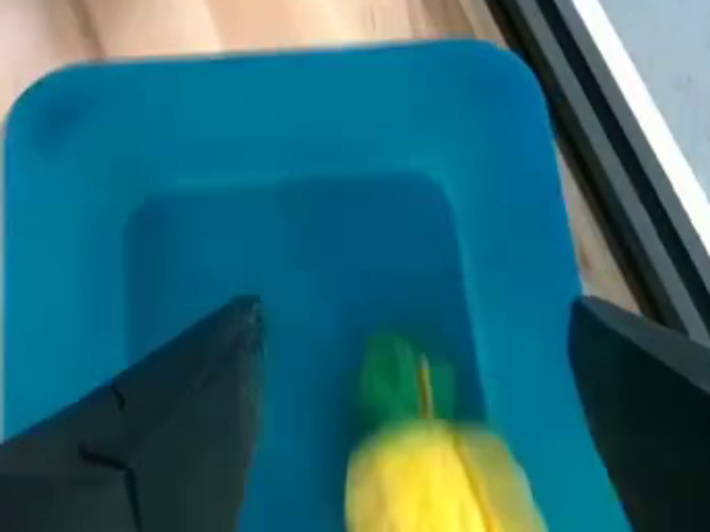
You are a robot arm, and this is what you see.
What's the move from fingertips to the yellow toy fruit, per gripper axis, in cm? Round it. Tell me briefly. Looks like 1 cm right, 6 cm down and 2 cm forward.
